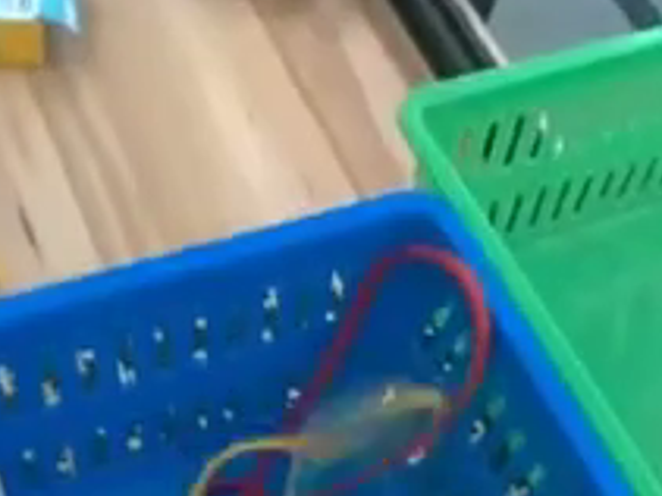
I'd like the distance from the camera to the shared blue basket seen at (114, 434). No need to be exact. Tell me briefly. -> Approximately 0.19m.
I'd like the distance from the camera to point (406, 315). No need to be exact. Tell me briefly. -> Approximately 0.20m.
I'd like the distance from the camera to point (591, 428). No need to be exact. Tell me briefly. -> Approximately 0.17m.
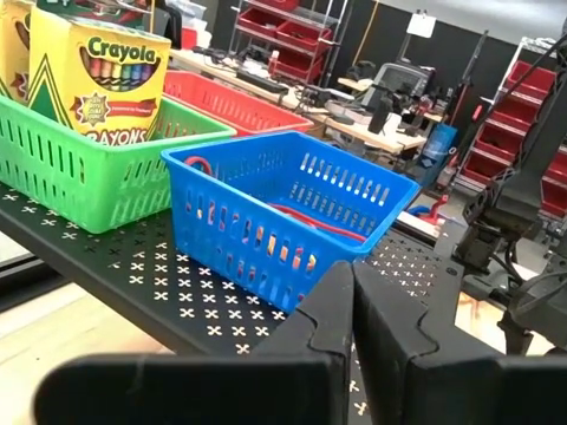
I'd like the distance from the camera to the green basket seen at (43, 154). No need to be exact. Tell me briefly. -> Approximately 0.20m.
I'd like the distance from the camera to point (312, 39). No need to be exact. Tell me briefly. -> Approximately 4.44m.
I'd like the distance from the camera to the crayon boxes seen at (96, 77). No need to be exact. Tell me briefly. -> Approximately 0.22m.
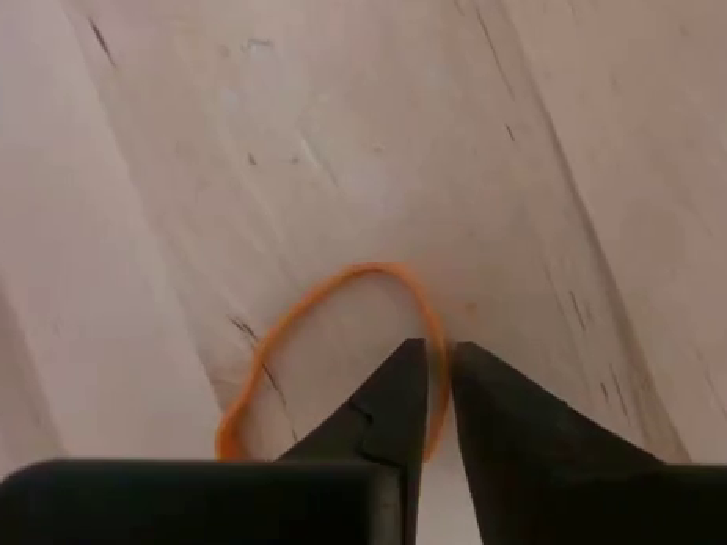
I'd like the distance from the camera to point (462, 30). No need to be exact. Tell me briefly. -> Approximately 0.11m.
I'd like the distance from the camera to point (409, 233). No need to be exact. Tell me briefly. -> Approximately 0.11m.
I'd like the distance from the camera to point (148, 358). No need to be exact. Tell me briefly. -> Approximately 0.12m.
